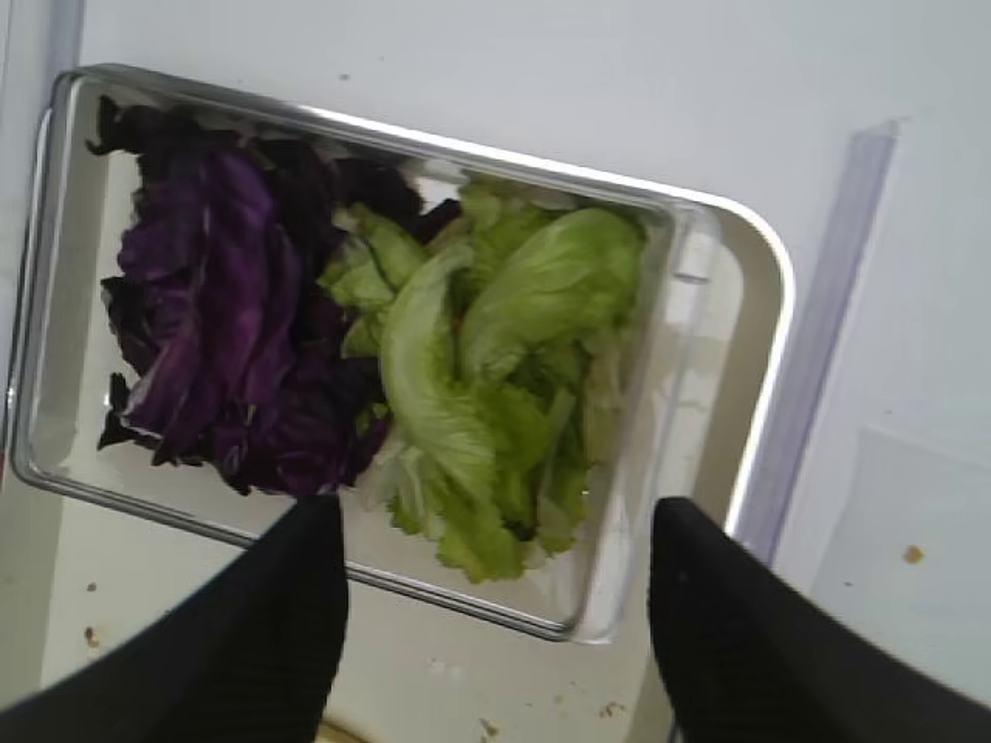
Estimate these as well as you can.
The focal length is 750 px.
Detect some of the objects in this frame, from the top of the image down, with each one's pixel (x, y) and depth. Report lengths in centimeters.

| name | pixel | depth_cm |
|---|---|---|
| green lettuce leaf | [502, 222] | 24.7 |
| green lettuce leaf | [457, 229] | 25.2 |
| green lettuce leaf | [397, 254] | 23.9 |
| green lettuce leaf | [576, 277] | 22.7 |
| green lettuce leaf | [353, 279] | 24.2 |
| green lettuce leaf | [363, 338] | 25.5 |
| clear plastic container | [67, 353] | 27.2 |
| green lettuce leaf | [550, 369] | 24.1 |
| green lettuce leaf | [432, 409] | 23.8 |
| green lettuce leaf | [561, 497] | 24.6 |
| green lettuce leaf | [476, 540] | 24.3 |

